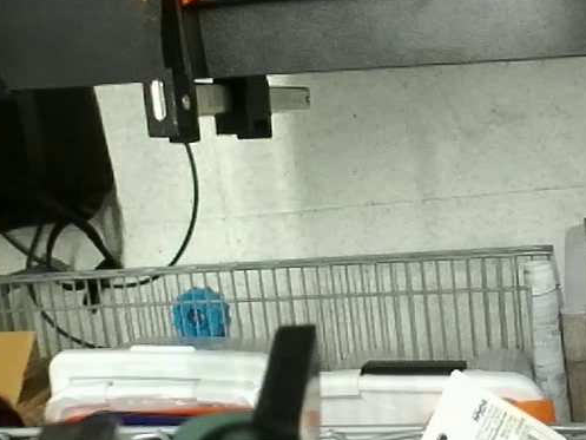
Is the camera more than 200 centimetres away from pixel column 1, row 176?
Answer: Nope.
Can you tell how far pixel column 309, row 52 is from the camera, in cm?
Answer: 45.3 centimetres.
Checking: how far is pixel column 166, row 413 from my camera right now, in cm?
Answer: 98.8 centimetres.
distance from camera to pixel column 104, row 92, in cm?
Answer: 134.3 centimetres.
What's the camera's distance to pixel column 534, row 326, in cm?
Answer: 101.3 centimetres.
